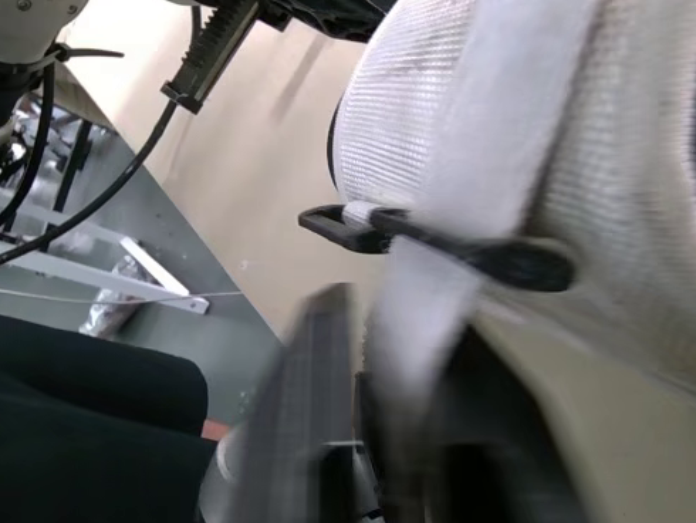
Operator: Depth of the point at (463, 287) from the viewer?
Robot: around 7 cm
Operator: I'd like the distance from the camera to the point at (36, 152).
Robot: around 27 cm
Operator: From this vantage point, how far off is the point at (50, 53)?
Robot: around 24 cm
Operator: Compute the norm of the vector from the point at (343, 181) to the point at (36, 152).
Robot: around 23 cm
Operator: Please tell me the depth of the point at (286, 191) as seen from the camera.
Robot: around 24 cm
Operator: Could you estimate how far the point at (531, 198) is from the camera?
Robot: around 6 cm
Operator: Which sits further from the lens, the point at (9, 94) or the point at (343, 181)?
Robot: the point at (9, 94)
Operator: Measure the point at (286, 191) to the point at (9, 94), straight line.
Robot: around 13 cm
